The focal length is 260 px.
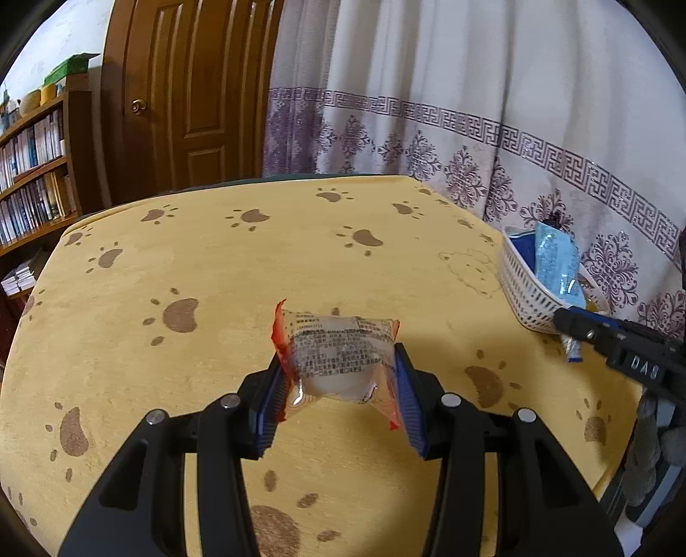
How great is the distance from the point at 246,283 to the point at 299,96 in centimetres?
77.8

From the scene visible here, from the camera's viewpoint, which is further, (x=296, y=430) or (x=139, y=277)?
(x=139, y=277)

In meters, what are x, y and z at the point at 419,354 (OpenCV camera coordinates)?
(0.070, 0.063, 0.222)

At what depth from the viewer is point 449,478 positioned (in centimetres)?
4.4

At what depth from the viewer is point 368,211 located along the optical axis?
0.426m

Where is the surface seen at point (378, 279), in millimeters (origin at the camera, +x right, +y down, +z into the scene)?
(43, -4, 295)

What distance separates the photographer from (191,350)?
18.9 centimetres

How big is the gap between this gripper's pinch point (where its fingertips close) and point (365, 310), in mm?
127

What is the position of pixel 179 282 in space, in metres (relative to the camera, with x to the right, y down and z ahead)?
(-0.171, -0.001, 0.244)

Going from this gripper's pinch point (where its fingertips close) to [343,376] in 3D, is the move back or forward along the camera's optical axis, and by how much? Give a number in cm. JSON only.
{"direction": "back", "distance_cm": 2.9}

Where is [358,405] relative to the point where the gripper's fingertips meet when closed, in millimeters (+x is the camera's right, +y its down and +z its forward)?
(13, 56, 49)

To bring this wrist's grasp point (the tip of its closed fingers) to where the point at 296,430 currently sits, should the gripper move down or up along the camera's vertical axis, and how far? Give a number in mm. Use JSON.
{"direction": "down", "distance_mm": 66}

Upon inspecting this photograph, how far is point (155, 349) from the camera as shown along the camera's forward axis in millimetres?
180

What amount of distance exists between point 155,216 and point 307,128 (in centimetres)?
63.5

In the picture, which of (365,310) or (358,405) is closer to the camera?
(358,405)

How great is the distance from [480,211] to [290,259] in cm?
40.5

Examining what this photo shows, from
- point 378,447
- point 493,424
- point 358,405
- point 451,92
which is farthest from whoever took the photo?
point 451,92

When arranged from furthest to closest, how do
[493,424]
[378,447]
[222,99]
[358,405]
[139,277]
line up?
[222,99], [139,277], [358,405], [378,447], [493,424]

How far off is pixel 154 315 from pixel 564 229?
0.557 meters

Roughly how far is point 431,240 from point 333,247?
0.520 feet

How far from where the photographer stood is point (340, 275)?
0.951ft

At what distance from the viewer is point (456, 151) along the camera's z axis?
48.1 centimetres

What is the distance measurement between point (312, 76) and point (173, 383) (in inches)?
35.47

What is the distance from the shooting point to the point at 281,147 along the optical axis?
871mm

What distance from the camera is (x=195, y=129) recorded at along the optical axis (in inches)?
35.41

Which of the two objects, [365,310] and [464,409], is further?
[365,310]

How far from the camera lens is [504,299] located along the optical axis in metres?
0.301
